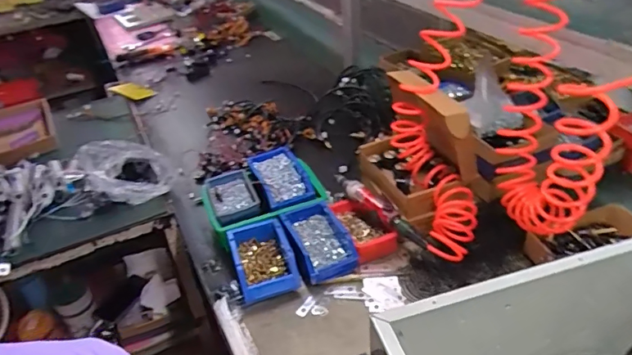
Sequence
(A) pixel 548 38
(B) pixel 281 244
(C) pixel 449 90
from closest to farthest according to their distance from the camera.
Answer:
(A) pixel 548 38
(B) pixel 281 244
(C) pixel 449 90

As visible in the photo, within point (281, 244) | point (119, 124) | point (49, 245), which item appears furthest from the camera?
point (119, 124)

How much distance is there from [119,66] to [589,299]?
1.919 metres

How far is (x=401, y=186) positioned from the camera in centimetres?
100.8

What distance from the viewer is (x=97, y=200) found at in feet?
3.719

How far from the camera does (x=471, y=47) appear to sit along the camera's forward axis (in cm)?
155.5

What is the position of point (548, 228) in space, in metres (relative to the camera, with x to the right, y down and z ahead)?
(0.412, 0.091, 0.840)

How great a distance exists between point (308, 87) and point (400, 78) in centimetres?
64.3

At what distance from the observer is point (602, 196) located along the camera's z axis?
112.4 centimetres

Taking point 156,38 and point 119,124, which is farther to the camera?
point 156,38

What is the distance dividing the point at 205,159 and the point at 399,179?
54.2 cm

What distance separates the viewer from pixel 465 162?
0.936 metres

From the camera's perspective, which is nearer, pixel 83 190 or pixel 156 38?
pixel 83 190

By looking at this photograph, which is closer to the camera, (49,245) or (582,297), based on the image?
(582,297)

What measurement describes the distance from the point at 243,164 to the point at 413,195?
1.504 ft

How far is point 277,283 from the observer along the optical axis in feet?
2.836

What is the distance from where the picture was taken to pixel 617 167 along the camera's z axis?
1.116 metres

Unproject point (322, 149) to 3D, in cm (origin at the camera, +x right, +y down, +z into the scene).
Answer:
(1.9, -7.8, 131.3)

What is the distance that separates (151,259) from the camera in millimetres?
1369

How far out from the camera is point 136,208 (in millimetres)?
1120

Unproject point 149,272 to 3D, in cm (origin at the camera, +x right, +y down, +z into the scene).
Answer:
(-47.8, 27.4, 136.3)

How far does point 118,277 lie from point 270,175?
2.434ft

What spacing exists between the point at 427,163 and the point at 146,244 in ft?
2.748
